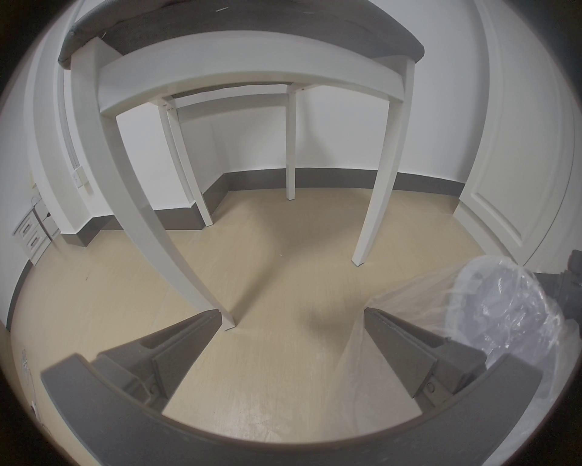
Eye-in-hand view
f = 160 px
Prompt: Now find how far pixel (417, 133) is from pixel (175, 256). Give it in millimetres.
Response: 895 mm

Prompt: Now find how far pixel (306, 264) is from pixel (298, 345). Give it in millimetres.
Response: 188 mm

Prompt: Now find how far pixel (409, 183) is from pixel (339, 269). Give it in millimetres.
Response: 648 mm

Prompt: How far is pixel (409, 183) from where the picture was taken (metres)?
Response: 0.650 m

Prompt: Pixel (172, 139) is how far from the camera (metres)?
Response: 0.317 m

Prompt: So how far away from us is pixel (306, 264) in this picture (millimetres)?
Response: 385 mm

